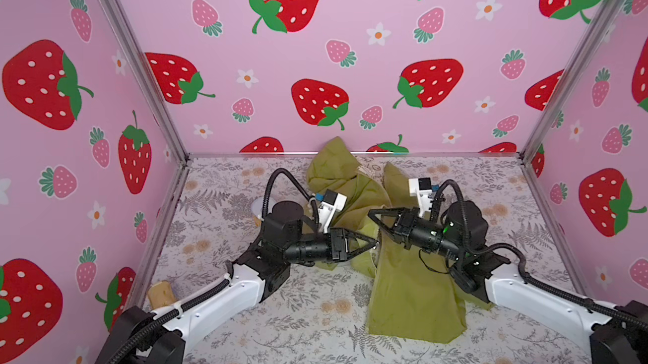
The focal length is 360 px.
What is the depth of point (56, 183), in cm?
72.0
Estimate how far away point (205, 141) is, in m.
1.229
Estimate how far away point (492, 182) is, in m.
1.169
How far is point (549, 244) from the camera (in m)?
1.026
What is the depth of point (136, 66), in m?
0.971
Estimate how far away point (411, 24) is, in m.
0.937
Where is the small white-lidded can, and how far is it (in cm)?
(257, 209), 102.5 cm
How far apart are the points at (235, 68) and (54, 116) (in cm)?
46.3
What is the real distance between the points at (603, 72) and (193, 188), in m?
1.199
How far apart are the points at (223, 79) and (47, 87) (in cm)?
44.5
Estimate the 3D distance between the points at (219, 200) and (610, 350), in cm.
99.6
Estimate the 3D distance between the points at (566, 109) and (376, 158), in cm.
59.1
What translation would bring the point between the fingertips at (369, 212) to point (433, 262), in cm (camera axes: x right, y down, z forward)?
11.9, 9.4, -5.8
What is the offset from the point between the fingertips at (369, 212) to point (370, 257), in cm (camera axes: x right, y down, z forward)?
1.3, 11.9, 12.9
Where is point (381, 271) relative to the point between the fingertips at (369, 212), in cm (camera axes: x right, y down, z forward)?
4.2, 15.6, 13.9
